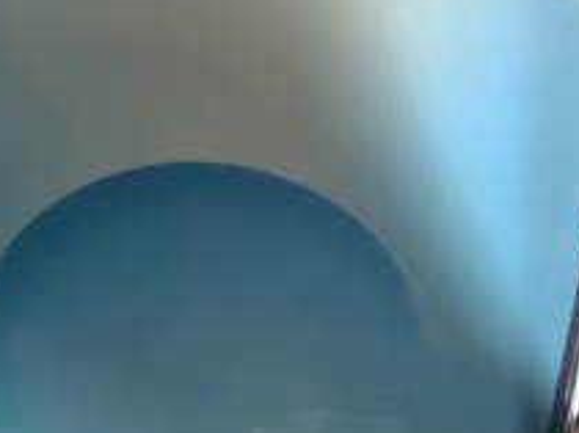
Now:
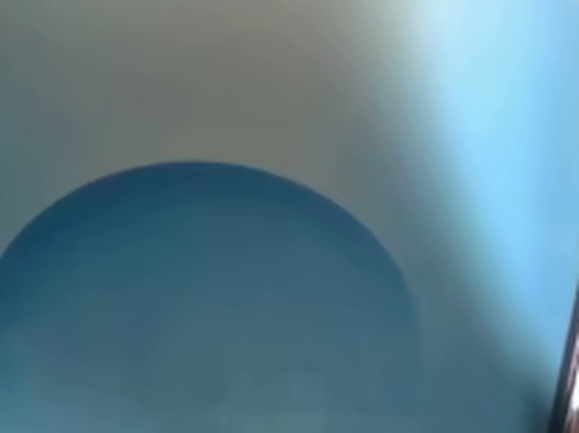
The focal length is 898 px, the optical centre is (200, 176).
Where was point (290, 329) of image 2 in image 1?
moved
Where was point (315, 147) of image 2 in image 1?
moved
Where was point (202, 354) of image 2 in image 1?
moved
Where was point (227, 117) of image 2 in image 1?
moved
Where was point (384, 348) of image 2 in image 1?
moved
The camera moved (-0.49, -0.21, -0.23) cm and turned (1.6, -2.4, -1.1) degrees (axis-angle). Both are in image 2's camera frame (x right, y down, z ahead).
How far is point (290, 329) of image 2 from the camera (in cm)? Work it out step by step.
Match in image 1: it moved, so can't triangulate
Depth by eye ≈ 8.2 cm
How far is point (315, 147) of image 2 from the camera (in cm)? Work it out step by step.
Match in image 1: it moved, so can't triangulate
Depth by eye ≈ 7.6 cm
